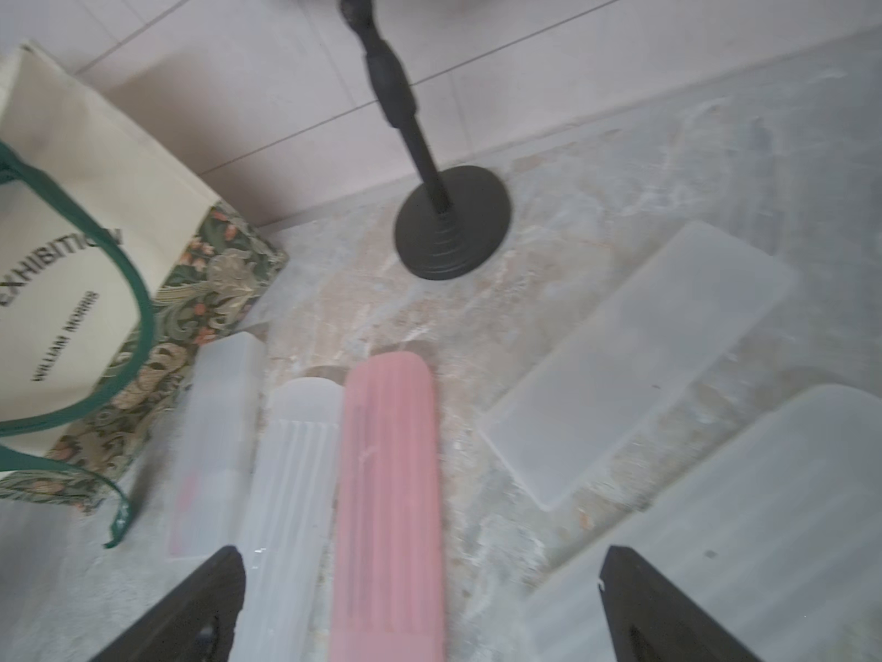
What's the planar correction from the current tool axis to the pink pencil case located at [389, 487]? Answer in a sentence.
Go 28 mm left and 123 mm down.
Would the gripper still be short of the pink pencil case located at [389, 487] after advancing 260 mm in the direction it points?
No.
